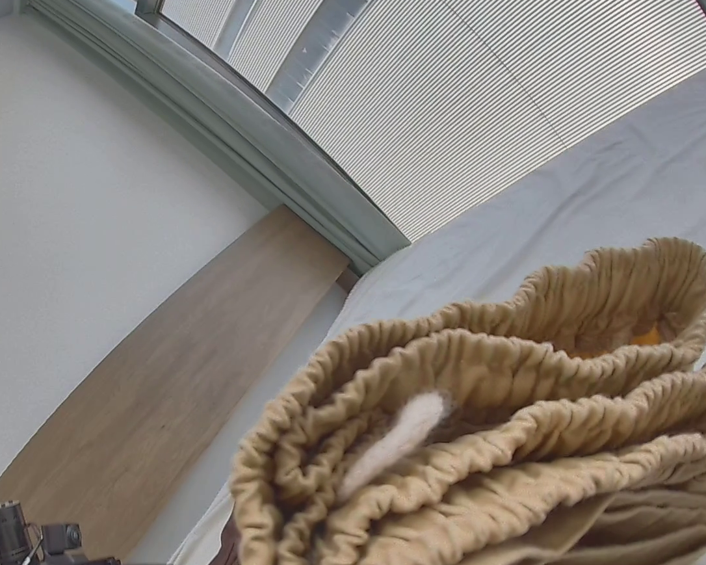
What's the depth to the spot at pixel column 78, row 352? Tell me briefly.
The spot at pixel column 78, row 352 sits about 77.9 centimetres away.
does the spot at pixel column 315, row 60 sit closer to the lens than the spot at pixel column 156, row 283 does
Reply YES or NO.
NO.
Depth to the spot at pixel column 354, row 270, please. Tell me briefly.
Depth: 150.9 centimetres.
